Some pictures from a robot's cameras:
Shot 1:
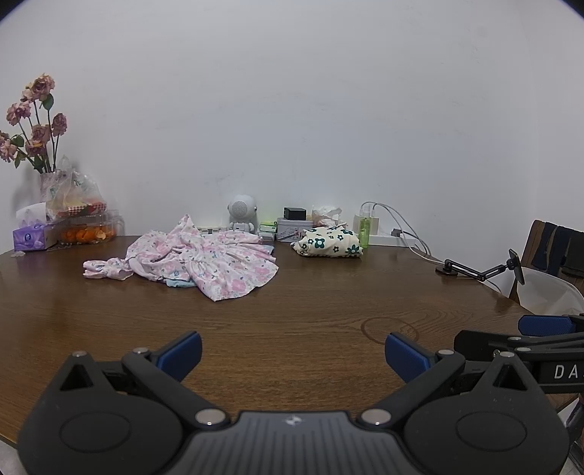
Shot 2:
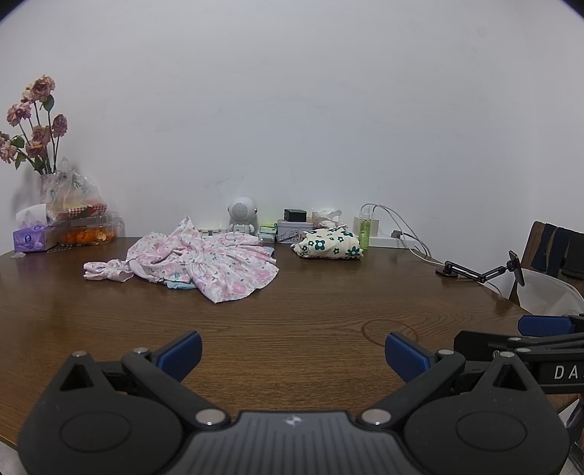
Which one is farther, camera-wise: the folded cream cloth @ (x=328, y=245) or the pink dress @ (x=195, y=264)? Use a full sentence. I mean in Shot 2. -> Of the folded cream cloth @ (x=328, y=245) and the pink dress @ (x=195, y=264), the more remote from the camera is the folded cream cloth.
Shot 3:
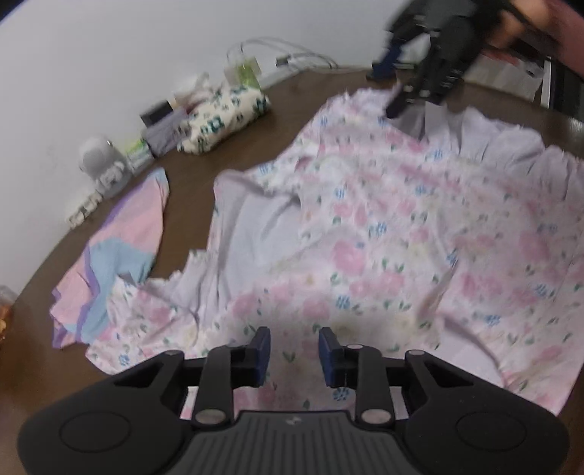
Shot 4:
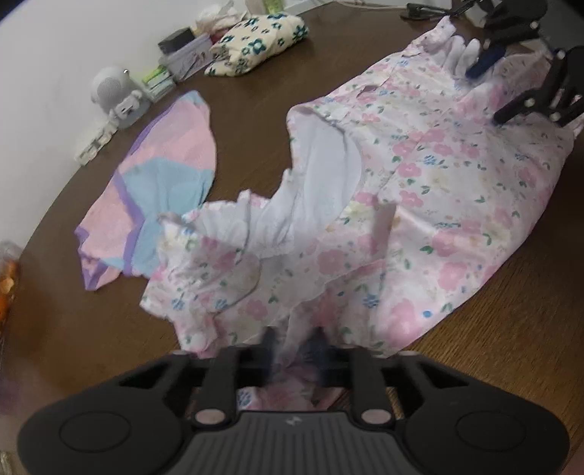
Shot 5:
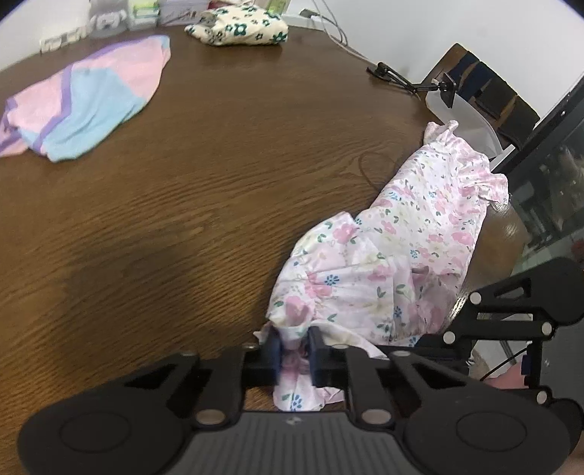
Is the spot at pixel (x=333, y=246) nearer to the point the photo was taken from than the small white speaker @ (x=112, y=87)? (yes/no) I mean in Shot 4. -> yes
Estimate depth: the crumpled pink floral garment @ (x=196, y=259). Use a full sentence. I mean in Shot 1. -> From the lens, the crumpled pink floral garment @ (x=196, y=259) is about 0.479 metres away.
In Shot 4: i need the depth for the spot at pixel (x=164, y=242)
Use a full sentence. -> Along the camera's viewing axis, the spot at pixel (x=164, y=242) is 0.166 metres out.
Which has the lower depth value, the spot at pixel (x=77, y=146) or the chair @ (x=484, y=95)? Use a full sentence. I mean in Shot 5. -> Of the spot at pixel (x=77, y=146) and the chair @ (x=484, y=95), the camera is closer to the spot at pixel (x=77, y=146).
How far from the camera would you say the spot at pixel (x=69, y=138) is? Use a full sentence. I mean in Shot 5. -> The estimated depth of the spot at pixel (x=69, y=138) from the camera is 0.189 metres.
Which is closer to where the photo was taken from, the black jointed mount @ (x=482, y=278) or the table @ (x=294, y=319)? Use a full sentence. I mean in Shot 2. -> The black jointed mount @ (x=482, y=278) and the table @ (x=294, y=319) differ in depth, and the closer of them is the table.
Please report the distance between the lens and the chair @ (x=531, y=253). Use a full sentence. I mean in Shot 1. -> The camera is separated from the chair @ (x=531, y=253) by 0.732 metres.
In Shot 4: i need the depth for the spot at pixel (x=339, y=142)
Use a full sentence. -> The spot at pixel (x=339, y=142) sits 0.236 metres from the camera.
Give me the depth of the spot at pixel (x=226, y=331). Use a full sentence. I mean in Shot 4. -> From where the picture was taken, the spot at pixel (x=226, y=331) is about 0.185 metres away.
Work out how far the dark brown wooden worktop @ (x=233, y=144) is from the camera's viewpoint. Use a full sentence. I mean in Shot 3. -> From the lens, the dark brown wooden worktop @ (x=233, y=144) is about 0.424 metres away.
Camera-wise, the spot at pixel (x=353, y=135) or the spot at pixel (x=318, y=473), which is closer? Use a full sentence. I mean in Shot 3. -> Out of the spot at pixel (x=353, y=135) and the spot at pixel (x=318, y=473), closest to the camera is the spot at pixel (x=318, y=473).
